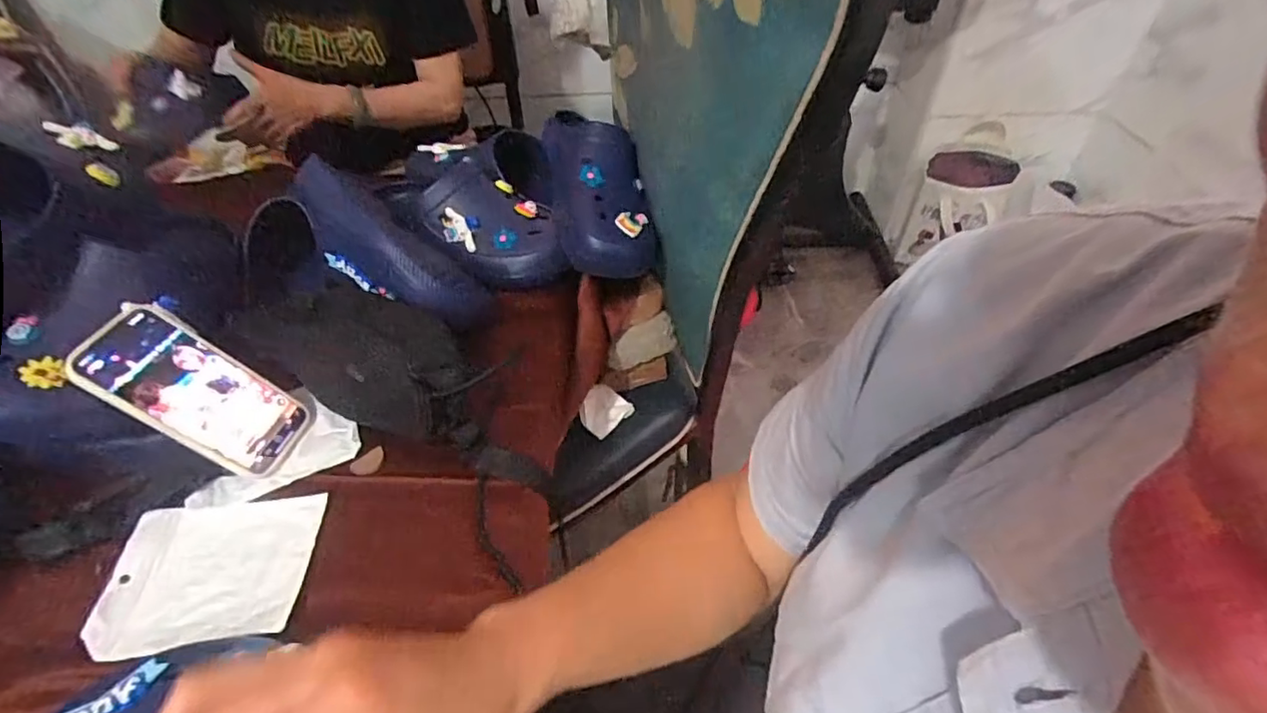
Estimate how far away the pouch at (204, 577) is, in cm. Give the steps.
Edges: (90, 658), (327, 495)
Actual span parallel to the image plane ~ 22.5 cm
Span in pixels = sqrt((327 - 90)**2 + (658 - 495)**2) = 288 px
Focal length ~ 580 px
Depth = focal length * actual span / span in pixels = 580 * 22.5 / 288 = 45.3 cm
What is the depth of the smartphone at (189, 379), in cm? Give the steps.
Edges: (95, 332), (289, 455)
Actual span parallel to the image plane ~ 19.9 cm
Span in pixels = sqrt((289 - 95)**2 + (455 - 332)**2) = 230 px
Depth = focal length * actual span / span in pixels = 580 * 19.9 / 230 = 50.2 cm
